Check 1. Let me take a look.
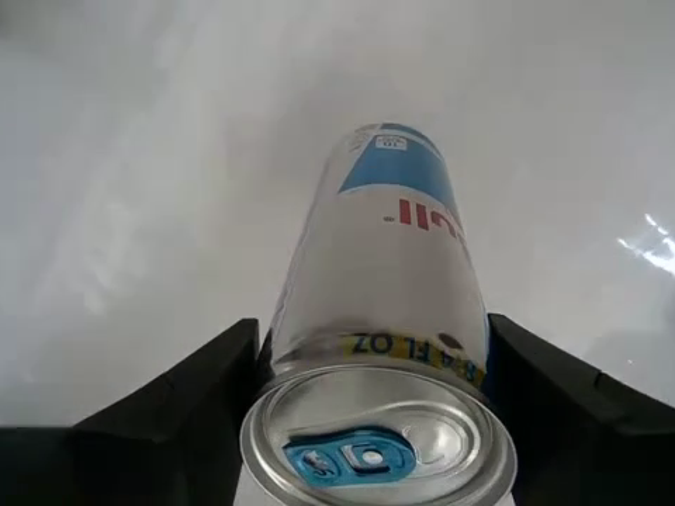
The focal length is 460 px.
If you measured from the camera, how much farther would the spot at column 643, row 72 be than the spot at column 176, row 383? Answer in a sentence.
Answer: Measured from the camera, the spot at column 643, row 72 sits behind the spot at column 176, row 383 by 16 cm.
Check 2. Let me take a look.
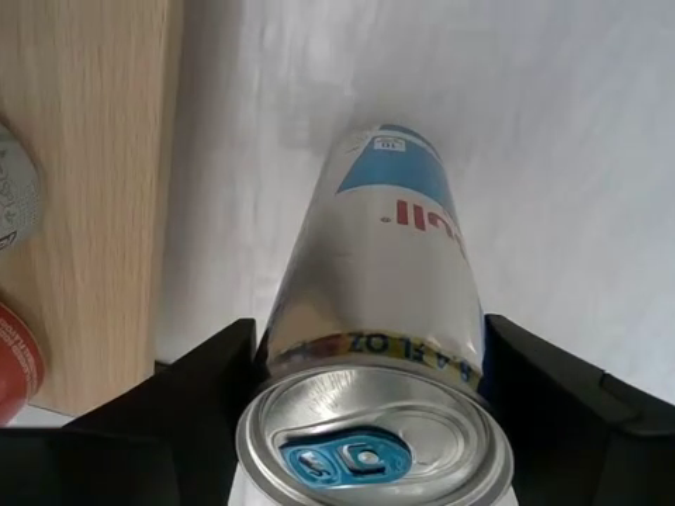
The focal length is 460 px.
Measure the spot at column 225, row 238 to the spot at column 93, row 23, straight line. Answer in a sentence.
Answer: From the spot at column 225, row 238 to the spot at column 93, row 23 it is 10 cm.
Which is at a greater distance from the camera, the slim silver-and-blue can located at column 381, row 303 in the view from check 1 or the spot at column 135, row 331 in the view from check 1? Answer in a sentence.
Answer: Of the two, the slim silver-and-blue can located at column 381, row 303 in the view from check 1 and the spot at column 135, row 331 in the view from check 1, the farther is the spot at column 135, row 331 in the view from check 1.
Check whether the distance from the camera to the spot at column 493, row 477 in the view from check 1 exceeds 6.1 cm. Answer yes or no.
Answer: Yes.
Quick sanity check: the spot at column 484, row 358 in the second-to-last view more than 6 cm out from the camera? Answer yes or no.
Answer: Yes.
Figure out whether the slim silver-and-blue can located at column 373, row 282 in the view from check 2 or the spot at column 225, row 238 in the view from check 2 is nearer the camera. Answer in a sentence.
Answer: Looking at the spot at column 225, row 238 in the view from check 2 and the slim silver-and-blue can located at column 373, row 282 in the view from check 2, what sits nearer the lens is the slim silver-and-blue can located at column 373, row 282 in the view from check 2.
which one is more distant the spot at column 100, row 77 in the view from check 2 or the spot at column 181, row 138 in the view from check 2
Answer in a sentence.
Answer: Of the spot at column 100, row 77 in the view from check 2 and the spot at column 181, row 138 in the view from check 2, the one farther from the camera is the spot at column 181, row 138 in the view from check 2.
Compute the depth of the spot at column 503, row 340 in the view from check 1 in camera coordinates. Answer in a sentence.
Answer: The spot at column 503, row 340 in the view from check 1 appears at a camera distance of 9 cm.
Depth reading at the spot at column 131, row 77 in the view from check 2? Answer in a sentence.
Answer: The scene depth at the spot at column 131, row 77 in the view from check 2 is 15 cm.
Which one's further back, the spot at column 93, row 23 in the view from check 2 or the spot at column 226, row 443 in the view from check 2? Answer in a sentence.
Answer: Of the spot at column 93, row 23 in the view from check 2 and the spot at column 226, row 443 in the view from check 2, the one with the larger depth is the spot at column 93, row 23 in the view from check 2.
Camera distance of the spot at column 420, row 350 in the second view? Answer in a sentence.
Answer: Along the camera's viewing axis, the spot at column 420, row 350 in the second view is 8 cm out.
